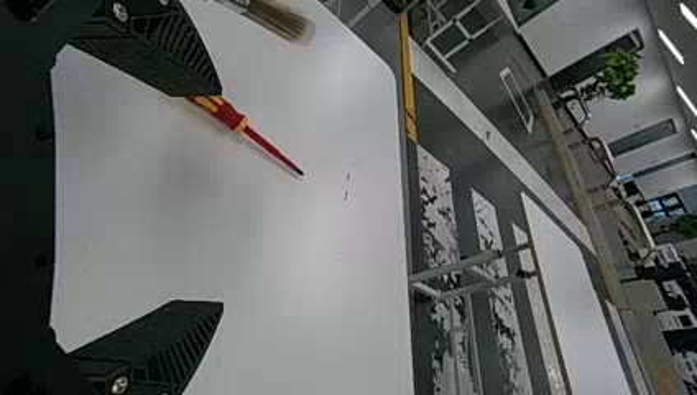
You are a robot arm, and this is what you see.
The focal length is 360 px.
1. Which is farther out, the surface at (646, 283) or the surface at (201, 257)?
surface at (646, 283)
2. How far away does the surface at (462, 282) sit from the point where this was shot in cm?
221
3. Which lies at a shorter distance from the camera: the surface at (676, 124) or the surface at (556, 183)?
surface at (556, 183)
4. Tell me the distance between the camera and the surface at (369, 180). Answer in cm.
61
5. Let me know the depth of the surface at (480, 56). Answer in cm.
508
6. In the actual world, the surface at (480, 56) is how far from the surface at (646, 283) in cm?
408
